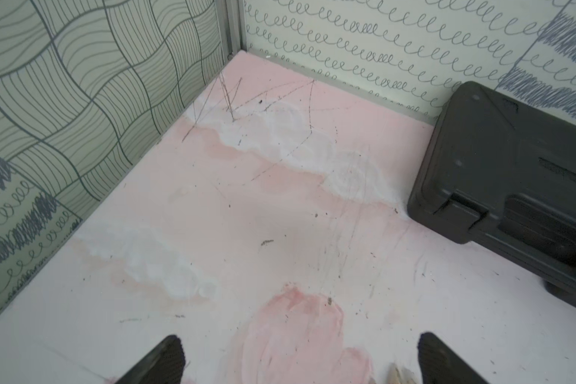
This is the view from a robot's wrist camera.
The fingertips would draw level with the black case at (525,185) after a forward move of 6.5 in.
Lining my fingers up with the black case at (525,185) takes a sideways move of 8.7 in right.
